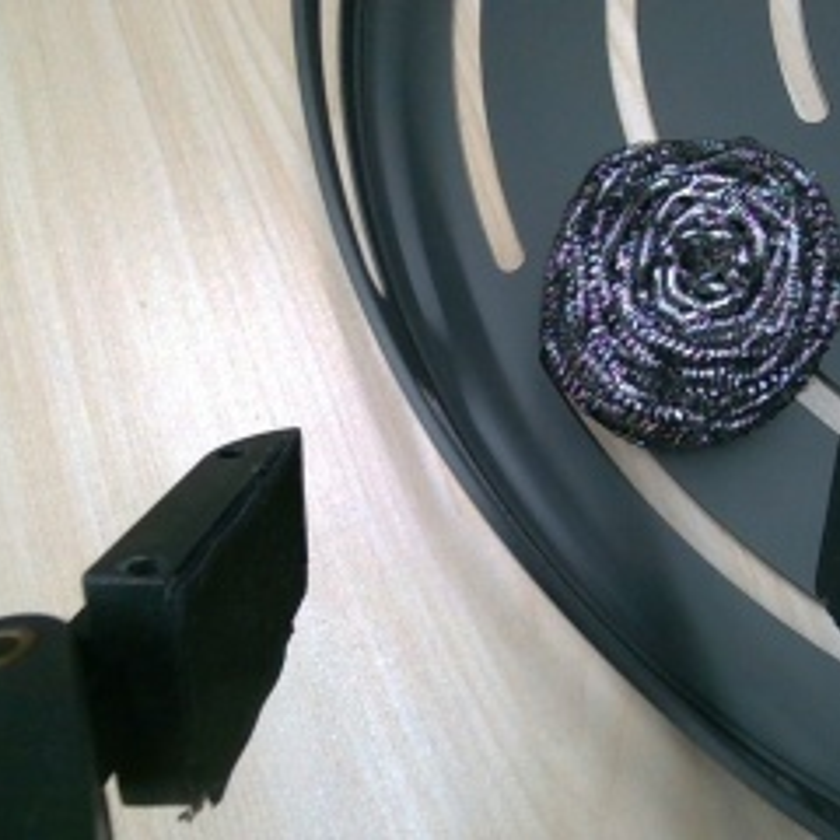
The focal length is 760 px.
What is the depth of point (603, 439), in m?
0.18
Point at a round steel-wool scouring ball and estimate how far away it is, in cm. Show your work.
Position in the image: (698, 253)
Endpoints: (693, 141), (693, 446)
Apparent size = 446 - 141 = 305 px
True size ≈ 5.8 cm
Depth = focal length * true size / apparent size = 760 * 5.8 / 305 = 14.5 cm
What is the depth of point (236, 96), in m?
0.21
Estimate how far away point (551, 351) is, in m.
0.16
